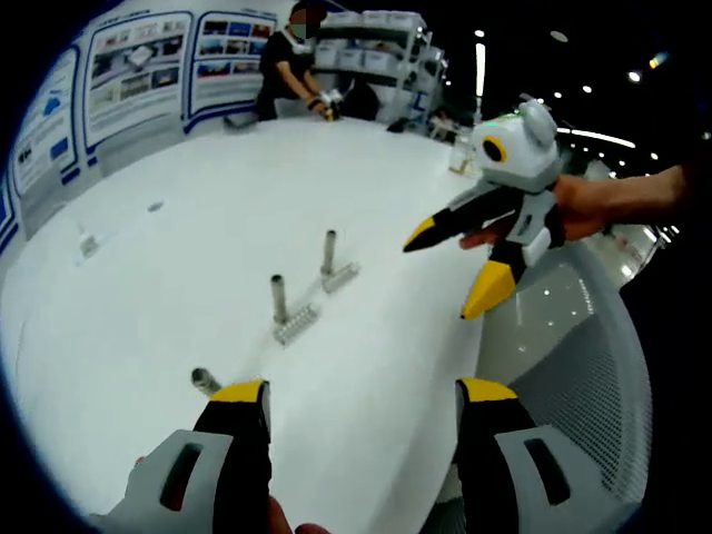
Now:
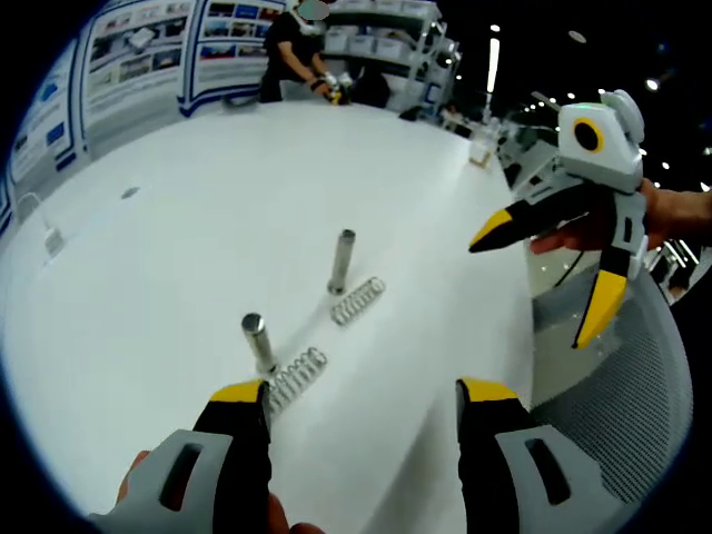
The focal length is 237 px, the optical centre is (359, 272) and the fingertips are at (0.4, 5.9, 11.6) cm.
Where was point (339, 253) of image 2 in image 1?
[327, 245]
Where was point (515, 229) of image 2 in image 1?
[439, 232]
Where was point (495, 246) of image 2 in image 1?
[425, 246]
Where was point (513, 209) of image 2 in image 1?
[437, 216]
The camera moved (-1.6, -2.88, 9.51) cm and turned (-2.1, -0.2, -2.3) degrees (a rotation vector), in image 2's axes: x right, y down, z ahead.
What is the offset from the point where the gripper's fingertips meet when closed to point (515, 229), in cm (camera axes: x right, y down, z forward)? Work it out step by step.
In image 1: (439, 232)
Lens distortion: too large to triangulate
Depth ≈ 16.2 cm
Right of the camera ≈ 12.9 cm
Down from the camera ≈ -3.5 cm
Offset = (right, down, depth) - fingertips = (12.9, -3.5, 16.2) - (0.4, 5.9, 11.6) = (12.5, -9.4, 4.6) cm
Would the fingertips close on that exact spot? no
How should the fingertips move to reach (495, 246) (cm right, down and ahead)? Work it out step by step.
In image 1: (425, 246)
Lens distortion: too large to triangulate
Depth ≈ 17.6 cm
Right of the camera ≈ 11.5 cm
Down from the camera ≈ -2.2 cm
Offset = (right, down, depth) - fingertips = (11.5, -2.2, 17.6) - (0.4, 5.9, 11.6) = (11.1, -8.1, 6.0) cm
Would the fingertips close on that exact spot? no
